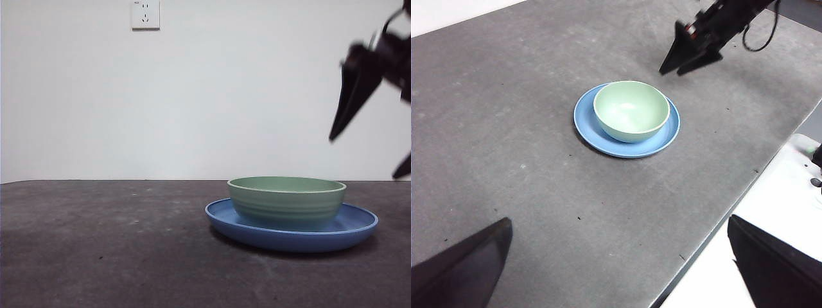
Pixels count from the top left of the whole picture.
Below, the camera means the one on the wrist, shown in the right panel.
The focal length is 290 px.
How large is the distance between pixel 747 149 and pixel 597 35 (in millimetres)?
483

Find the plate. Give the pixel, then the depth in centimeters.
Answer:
(626, 152), 51.0 centimeters

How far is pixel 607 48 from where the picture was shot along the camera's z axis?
2.421 ft

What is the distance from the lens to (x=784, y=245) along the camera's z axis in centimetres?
9.5

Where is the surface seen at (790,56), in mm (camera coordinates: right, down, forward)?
(445, -259, 772)

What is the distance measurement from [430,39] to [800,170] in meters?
0.854

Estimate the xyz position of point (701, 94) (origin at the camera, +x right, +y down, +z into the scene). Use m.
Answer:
(0.178, -0.132, 0.647)

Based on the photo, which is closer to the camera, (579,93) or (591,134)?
(591,134)

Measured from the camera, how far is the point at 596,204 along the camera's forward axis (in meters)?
0.453

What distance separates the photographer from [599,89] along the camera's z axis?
59.9 cm

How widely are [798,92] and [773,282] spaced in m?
0.711

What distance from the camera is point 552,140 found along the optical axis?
0.530 metres

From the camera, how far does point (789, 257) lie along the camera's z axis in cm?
8.5

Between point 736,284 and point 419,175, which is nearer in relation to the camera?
point 736,284

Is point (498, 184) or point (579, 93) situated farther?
point (579, 93)

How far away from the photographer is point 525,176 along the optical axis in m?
0.477

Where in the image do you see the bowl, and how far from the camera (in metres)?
[631, 108], 0.571 metres

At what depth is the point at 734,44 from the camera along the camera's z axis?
791mm

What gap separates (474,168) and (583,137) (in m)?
0.185
